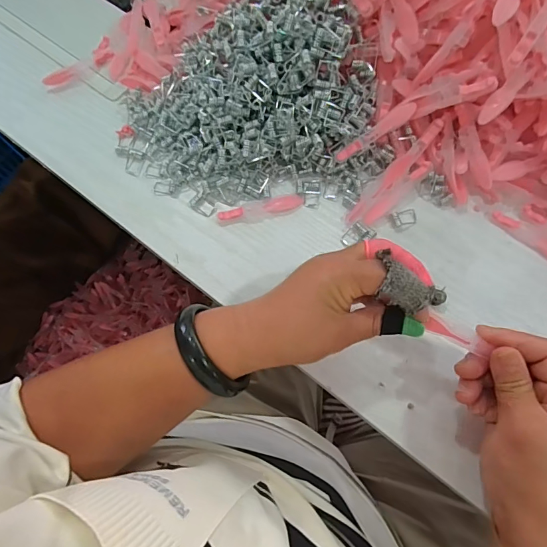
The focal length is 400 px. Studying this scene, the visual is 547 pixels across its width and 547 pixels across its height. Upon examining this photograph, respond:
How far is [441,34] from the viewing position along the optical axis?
33.9 cm

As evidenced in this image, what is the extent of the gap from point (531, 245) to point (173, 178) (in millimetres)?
326

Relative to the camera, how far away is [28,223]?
85.6cm

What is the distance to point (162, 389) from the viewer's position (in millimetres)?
271

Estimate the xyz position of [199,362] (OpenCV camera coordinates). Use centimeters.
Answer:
(-5.0, 6.0, 26.8)

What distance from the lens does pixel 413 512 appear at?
0.406 m

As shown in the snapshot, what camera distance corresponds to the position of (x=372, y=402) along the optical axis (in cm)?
31.1

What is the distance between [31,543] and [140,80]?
0.397 metres

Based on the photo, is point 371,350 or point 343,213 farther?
point 343,213

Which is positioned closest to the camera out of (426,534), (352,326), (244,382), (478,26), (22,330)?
(352,326)

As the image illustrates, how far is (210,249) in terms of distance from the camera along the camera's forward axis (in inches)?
14.04

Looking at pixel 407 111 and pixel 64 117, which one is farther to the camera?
pixel 64 117

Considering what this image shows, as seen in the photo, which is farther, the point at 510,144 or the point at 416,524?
the point at 416,524

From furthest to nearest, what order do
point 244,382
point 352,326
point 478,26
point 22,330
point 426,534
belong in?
point 22,330 → point 426,534 → point 478,26 → point 244,382 → point 352,326

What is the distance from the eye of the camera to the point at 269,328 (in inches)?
10.19

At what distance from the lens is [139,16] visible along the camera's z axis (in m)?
0.431

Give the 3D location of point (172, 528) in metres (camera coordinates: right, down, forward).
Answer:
(-0.051, 0.128, 0.199)

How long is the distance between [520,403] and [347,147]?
23.8 cm

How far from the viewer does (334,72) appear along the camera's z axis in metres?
0.345

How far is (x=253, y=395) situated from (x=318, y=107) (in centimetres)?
30.9

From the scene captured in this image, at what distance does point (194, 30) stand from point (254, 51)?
0.319 ft

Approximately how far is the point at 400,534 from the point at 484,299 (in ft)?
0.819

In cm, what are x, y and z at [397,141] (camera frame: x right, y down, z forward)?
(11.4, -12.0, 36.4)
